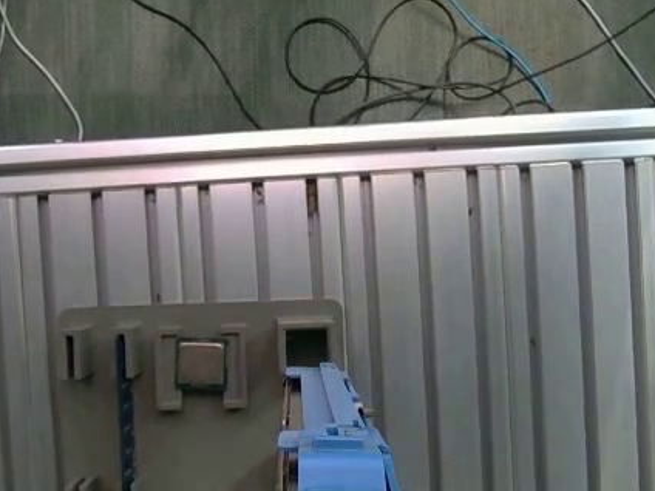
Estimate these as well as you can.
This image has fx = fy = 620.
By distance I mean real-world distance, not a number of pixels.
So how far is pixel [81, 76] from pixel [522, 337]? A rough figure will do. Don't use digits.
one hundred fifteen centimetres
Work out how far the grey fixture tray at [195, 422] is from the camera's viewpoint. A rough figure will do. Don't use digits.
forty-four centimetres
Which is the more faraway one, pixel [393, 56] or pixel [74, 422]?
pixel [393, 56]
